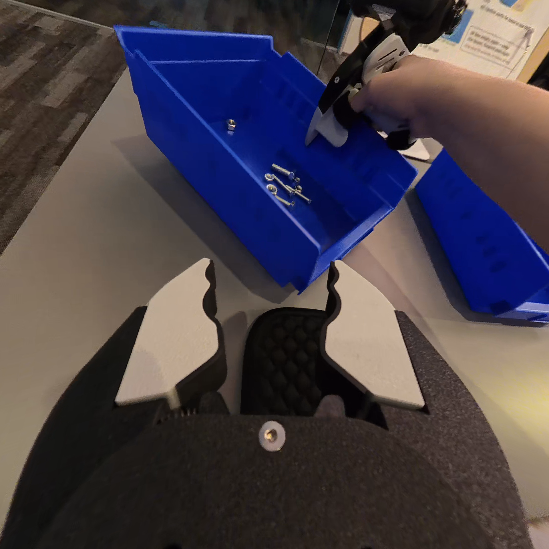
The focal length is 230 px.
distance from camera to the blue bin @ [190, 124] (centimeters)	20.6
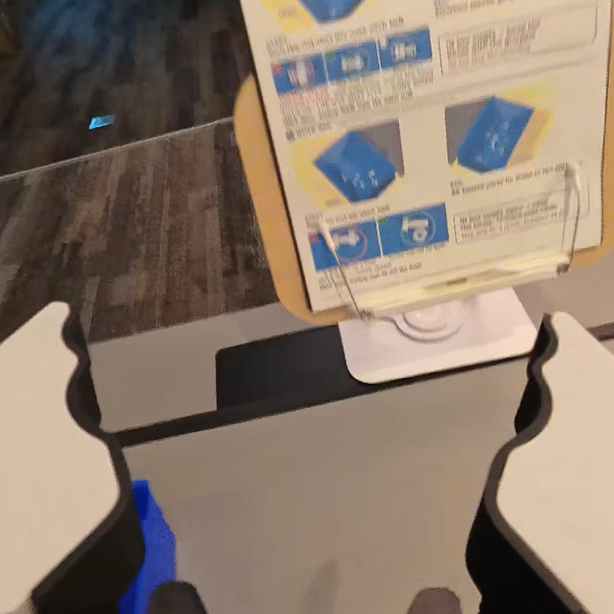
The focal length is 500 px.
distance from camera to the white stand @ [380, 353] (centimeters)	60.7
